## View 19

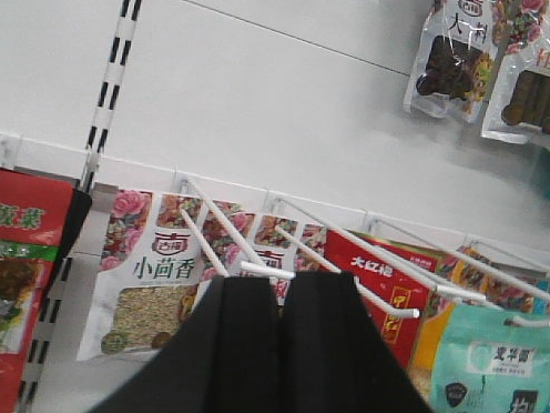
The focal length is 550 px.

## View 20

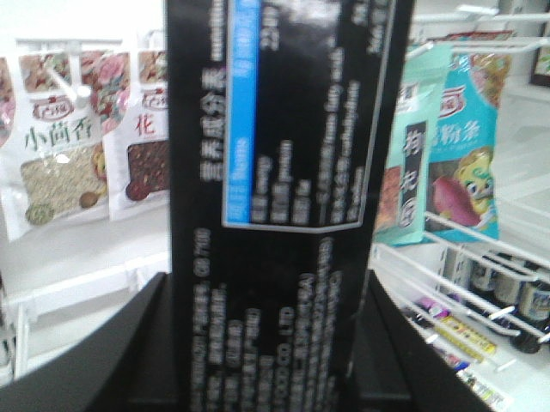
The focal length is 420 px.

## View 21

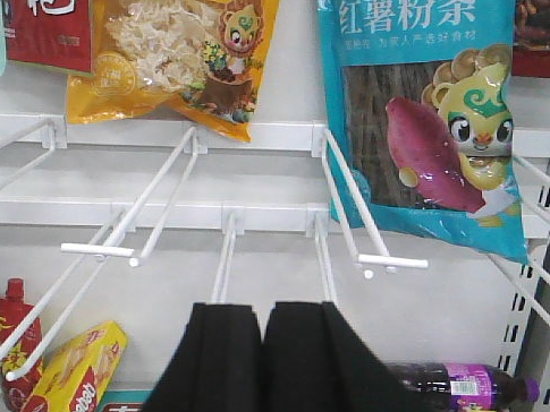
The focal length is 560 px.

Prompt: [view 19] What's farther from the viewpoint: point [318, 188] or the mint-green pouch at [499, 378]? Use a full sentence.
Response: Measured from the camera, the farther of point [318, 188] and the mint-green pouch at [499, 378] is point [318, 188].

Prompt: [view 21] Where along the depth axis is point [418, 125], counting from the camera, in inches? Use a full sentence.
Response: Point [418, 125] has a depth from the camera of 20 in.

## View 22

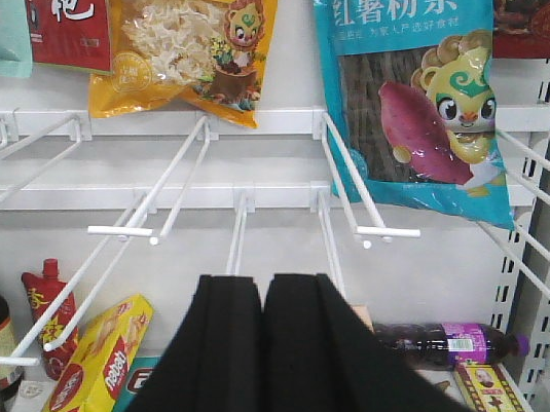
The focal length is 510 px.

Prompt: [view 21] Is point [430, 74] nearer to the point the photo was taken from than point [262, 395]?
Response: nope

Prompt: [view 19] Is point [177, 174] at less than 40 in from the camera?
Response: yep

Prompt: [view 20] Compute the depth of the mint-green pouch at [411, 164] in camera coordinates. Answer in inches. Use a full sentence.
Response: The distance from the camera to the mint-green pouch at [411, 164] is 16 in.

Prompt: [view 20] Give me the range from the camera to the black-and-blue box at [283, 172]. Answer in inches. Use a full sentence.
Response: The camera sees the black-and-blue box at [283, 172] at a depth of 3 in.

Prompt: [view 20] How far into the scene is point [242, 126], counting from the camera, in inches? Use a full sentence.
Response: The range from the camera to point [242, 126] is 3 in.

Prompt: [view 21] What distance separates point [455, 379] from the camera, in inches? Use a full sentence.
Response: The range from the camera to point [455, 379] is 28 in.

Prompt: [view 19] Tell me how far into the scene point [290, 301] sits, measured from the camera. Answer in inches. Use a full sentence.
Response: Looking through the camera, point [290, 301] is about 4 in away.

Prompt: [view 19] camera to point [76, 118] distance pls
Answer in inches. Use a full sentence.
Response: As far as I can tell, point [76, 118] is 22 in from the camera.

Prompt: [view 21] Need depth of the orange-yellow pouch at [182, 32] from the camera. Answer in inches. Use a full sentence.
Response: From where the picture was taken, the orange-yellow pouch at [182, 32] is about 20 in away.

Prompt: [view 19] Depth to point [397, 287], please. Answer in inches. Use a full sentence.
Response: Point [397, 287] has a depth from the camera of 26 in.

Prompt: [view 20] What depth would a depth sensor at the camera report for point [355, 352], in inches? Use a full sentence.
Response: The camera sees point [355, 352] at a depth of 3 in.

